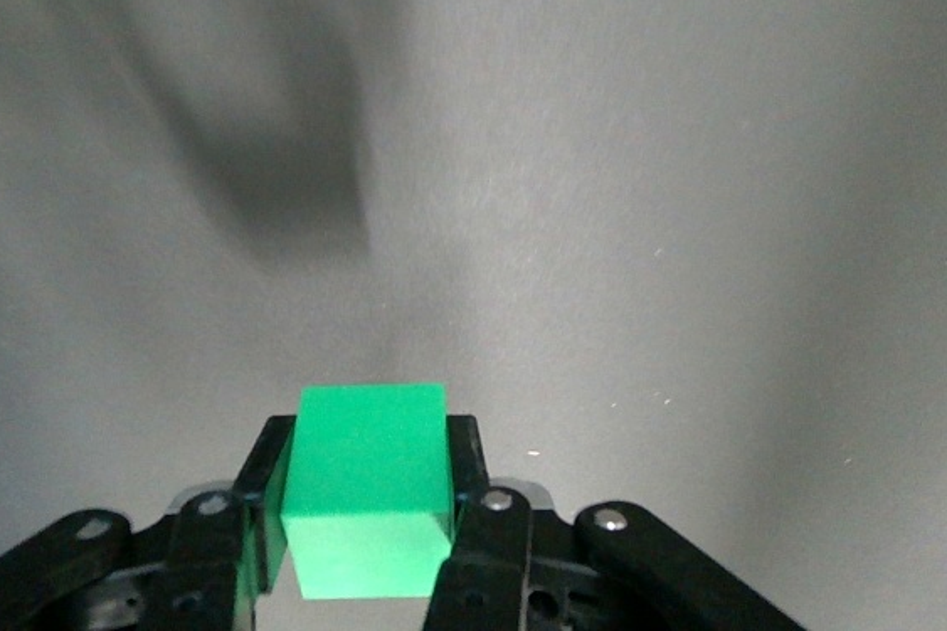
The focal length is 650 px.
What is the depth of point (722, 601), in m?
0.09
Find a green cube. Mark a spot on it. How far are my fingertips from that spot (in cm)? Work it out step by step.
Where the fingertips would meet: at (373, 480), depth ≈ 16.4 cm
Green cube: at (369, 485), depth ≈ 13.5 cm
Forward = object depth − fingertip depth = 13.5 − 16.4 = -2.9 cm
Right of the fingertips ≈ 0.1 cm
Down from the fingertips ≈ -1.0 cm
Total distance = √(forward² + right² + down²) = √((-2.9)² + 0.1² + (-1.0)²) = 3.1 cm
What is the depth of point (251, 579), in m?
0.12
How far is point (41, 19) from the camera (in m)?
0.16
